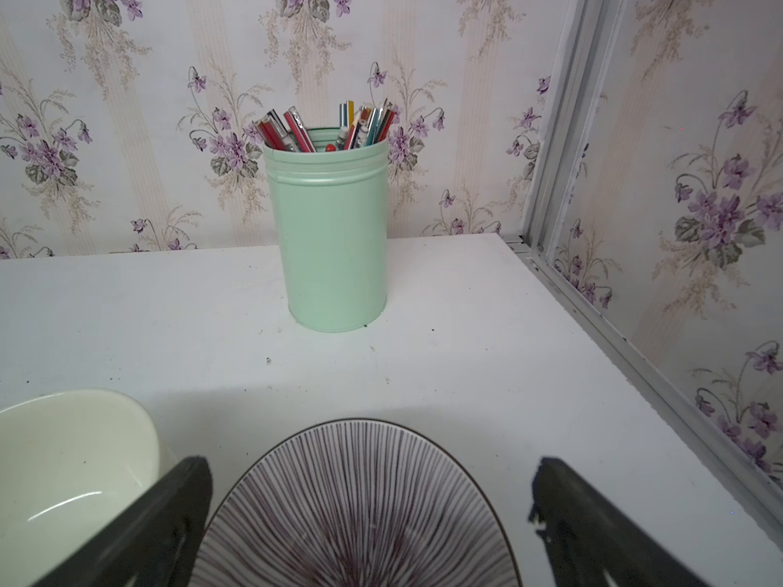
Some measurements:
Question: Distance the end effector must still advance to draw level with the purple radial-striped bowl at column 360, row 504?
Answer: 40 millimetres

